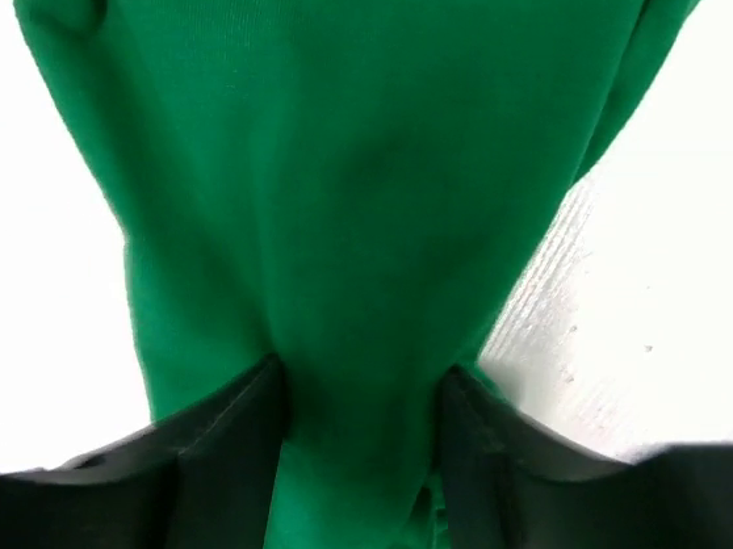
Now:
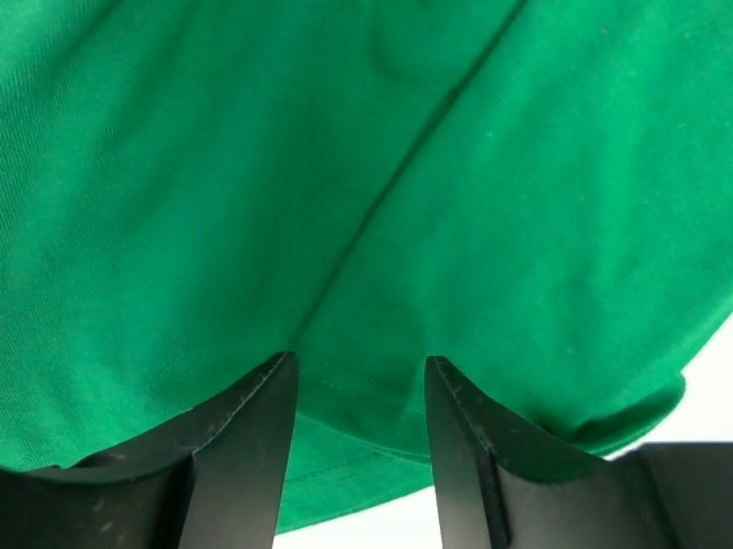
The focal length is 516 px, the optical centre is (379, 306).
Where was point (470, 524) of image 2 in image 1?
on the gripper
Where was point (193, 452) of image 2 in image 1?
on the gripper
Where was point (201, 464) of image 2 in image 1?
on the gripper
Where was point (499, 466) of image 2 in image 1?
on the gripper
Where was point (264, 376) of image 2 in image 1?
on the gripper
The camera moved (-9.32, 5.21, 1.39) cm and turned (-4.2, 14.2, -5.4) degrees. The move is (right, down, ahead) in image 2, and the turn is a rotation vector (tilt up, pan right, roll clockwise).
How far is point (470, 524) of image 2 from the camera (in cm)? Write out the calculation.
Match in image 1: it moves with the camera, so can't triangulate
Estimated depth ≈ 8.1 cm
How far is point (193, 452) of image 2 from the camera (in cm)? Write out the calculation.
Match in image 1: it moves with the camera, so can't triangulate
Estimated depth ≈ 7.8 cm
